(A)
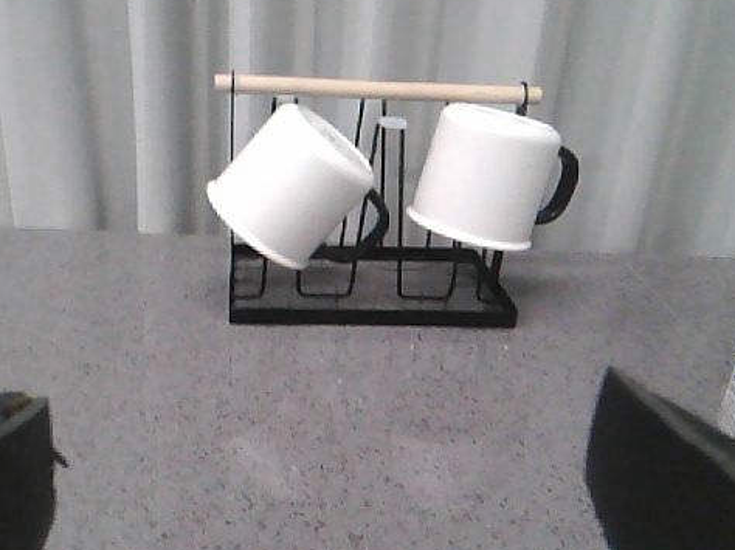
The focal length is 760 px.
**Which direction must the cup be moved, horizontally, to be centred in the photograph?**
left

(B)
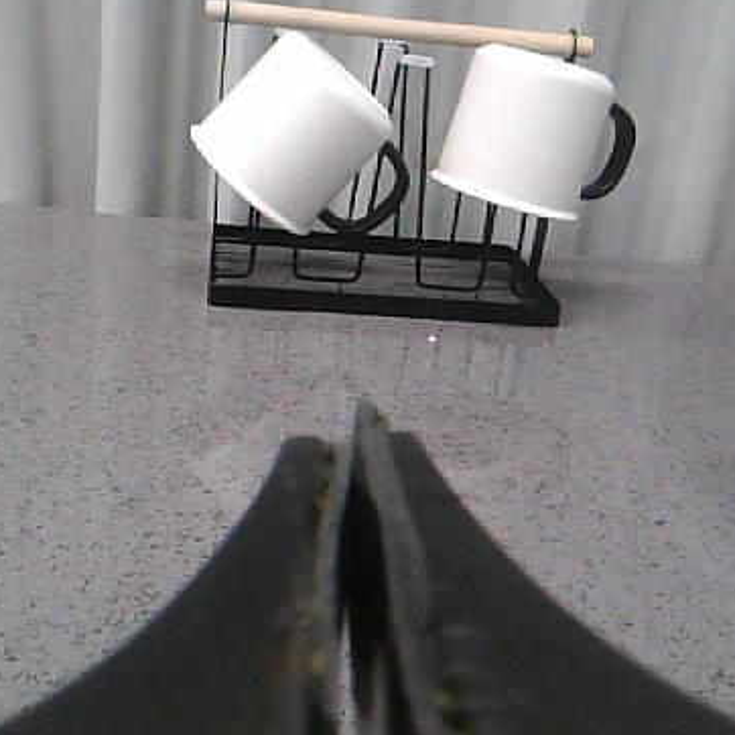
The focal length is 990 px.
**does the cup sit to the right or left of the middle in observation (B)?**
right

